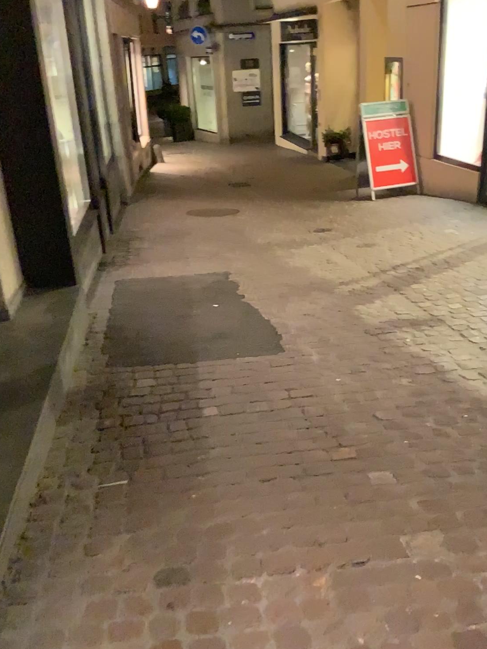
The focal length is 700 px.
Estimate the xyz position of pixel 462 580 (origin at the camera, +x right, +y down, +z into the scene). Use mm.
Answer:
(621, 727, 1974)

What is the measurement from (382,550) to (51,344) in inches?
84.6

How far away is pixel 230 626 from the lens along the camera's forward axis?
1835 millimetres

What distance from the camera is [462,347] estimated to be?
3.78 m

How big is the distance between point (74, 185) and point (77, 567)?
11.3 feet

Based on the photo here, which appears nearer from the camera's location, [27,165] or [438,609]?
[438,609]

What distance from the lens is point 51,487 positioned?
259 centimetres

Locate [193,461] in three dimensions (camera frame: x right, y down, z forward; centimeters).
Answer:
(-20, 53, 275)

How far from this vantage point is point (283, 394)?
131 inches

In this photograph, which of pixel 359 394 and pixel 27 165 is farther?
pixel 27 165

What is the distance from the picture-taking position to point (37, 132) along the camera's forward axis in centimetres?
434

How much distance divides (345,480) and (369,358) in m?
1.27

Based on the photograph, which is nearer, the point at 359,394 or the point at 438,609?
the point at 438,609

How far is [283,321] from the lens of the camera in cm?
441

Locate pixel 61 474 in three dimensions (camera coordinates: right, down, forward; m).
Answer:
(-0.70, 0.57, 2.69)

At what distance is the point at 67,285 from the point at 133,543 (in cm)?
264

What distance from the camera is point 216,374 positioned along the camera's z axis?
361cm

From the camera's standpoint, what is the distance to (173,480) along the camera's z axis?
8.54ft

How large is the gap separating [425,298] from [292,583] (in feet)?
10.0

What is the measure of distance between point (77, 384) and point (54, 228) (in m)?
1.32

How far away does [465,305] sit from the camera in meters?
4.52

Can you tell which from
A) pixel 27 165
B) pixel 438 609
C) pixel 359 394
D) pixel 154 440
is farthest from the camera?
pixel 27 165

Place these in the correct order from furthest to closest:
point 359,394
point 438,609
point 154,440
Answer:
point 359,394
point 154,440
point 438,609
